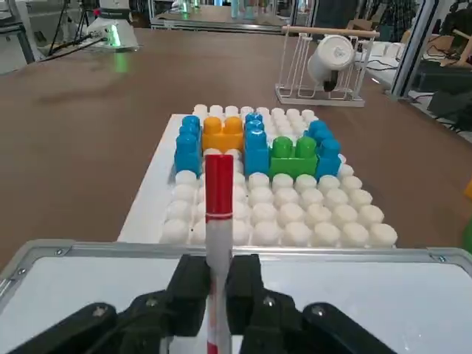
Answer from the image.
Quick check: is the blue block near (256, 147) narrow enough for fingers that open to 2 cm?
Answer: No.
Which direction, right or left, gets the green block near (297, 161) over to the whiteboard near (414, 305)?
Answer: right
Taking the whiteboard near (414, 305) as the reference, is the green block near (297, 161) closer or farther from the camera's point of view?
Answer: farther
